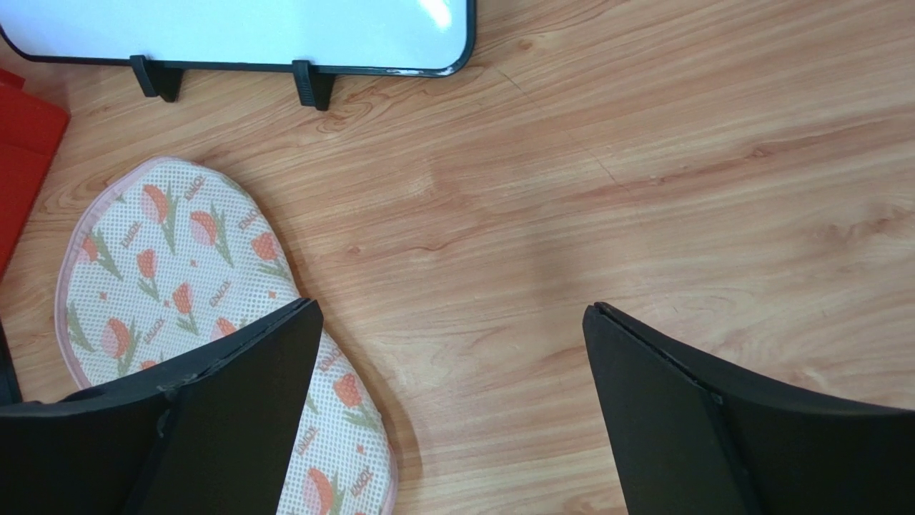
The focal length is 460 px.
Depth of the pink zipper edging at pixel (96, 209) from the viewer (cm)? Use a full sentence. The range from the camera to the pink zipper edging at pixel (96, 209) is 34.9 cm.
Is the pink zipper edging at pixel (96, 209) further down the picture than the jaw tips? No.
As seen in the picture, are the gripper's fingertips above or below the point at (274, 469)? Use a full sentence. In the picture, the gripper's fingertips are above the point at (274, 469).
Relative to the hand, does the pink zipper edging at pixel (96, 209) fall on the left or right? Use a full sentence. In the photo, the pink zipper edging at pixel (96, 209) is found to the left of the gripper.
